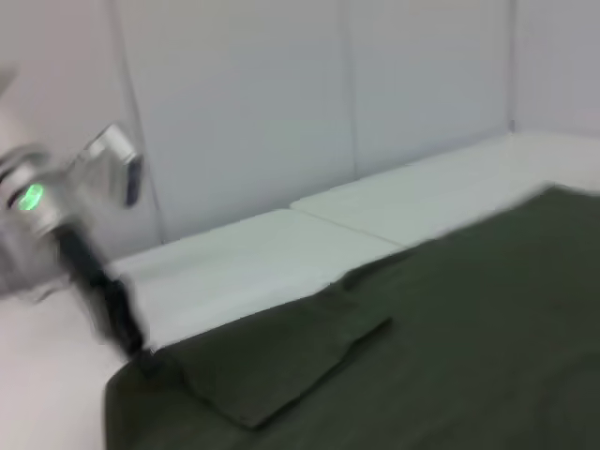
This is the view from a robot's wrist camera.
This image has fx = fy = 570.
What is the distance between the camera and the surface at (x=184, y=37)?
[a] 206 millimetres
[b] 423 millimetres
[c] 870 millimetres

[c]

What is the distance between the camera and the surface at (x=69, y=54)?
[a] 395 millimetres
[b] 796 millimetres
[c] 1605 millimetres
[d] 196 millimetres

[b]

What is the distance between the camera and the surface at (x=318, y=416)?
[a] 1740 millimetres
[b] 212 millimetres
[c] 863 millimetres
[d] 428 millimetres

[d]

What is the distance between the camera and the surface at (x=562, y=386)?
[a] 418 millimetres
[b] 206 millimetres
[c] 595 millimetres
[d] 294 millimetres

[a]

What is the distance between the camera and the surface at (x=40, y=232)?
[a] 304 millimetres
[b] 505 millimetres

[b]

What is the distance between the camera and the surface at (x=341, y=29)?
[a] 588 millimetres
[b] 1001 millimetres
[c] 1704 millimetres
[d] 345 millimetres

[b]

